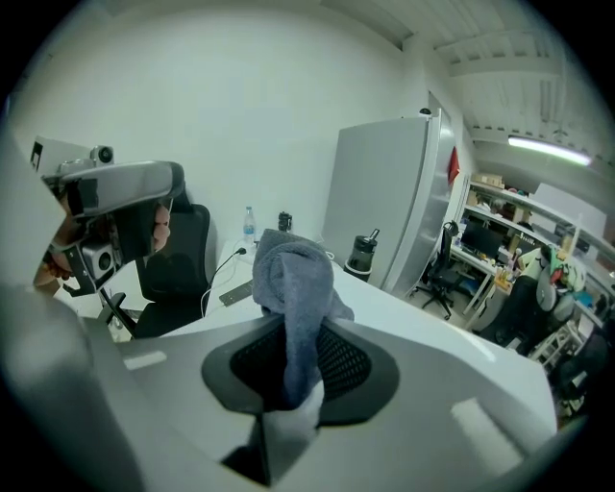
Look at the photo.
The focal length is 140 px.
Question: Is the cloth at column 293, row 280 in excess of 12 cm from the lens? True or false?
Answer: False

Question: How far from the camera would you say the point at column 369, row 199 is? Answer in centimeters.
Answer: 61.9 cm

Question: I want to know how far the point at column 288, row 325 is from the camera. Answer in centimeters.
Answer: 8.6 cm

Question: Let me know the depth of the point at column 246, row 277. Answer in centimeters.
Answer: 57.4 cm

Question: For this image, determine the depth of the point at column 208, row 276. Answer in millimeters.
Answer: 902 mm

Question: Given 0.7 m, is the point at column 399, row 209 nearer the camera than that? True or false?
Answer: True

